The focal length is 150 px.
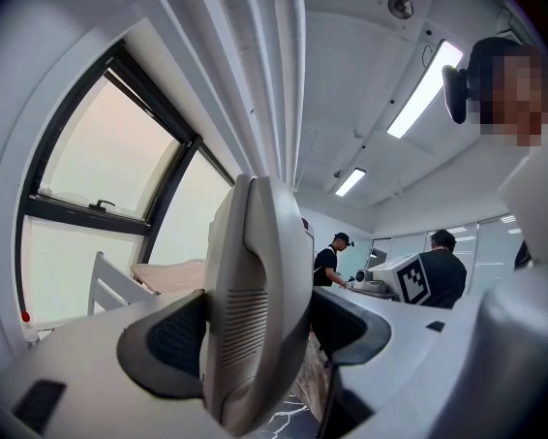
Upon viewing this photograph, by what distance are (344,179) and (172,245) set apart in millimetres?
3487

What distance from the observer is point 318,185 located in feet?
14.541

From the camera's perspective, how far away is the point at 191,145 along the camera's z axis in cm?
102.8

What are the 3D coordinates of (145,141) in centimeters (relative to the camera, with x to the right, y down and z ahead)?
(-85.4, -53.7, 69.6)

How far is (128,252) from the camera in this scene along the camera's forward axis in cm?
80.3

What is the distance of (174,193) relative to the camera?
1.035 m

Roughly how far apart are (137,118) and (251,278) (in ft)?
3.802

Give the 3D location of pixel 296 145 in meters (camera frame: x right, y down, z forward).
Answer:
(0.207, -0.642, 1.195)

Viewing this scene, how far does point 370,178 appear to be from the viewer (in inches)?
130.00

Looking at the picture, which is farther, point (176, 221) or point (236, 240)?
point (176, 221)

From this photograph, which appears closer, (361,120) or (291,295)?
(291,295)

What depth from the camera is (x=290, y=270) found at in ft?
0.298

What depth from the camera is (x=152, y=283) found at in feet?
1.922

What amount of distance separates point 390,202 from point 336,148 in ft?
8.302

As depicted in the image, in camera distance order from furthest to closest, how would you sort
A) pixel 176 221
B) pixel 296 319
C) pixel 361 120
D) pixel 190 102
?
pixel 361 120
pixel 176 221
pixel 190 102
pixel 296 319

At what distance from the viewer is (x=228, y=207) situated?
4.00 inches

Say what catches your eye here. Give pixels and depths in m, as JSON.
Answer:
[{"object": "ribbed handset", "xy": [257, 299], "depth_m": 0.100}]

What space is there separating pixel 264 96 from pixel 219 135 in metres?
0.453
